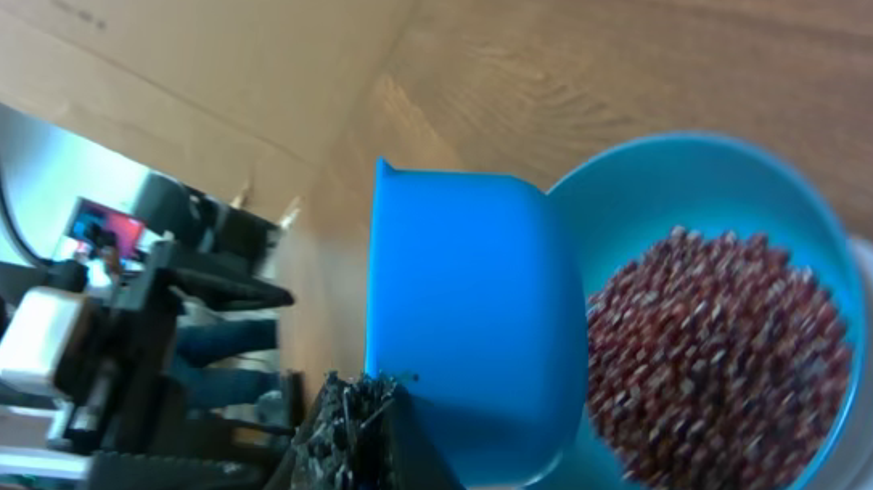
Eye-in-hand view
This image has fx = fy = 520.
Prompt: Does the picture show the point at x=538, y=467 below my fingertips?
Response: Yes

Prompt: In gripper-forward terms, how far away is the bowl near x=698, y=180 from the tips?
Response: 5.9 in

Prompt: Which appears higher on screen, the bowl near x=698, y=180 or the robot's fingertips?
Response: The bowl near x=698, y=180

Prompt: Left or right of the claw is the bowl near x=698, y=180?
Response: Right

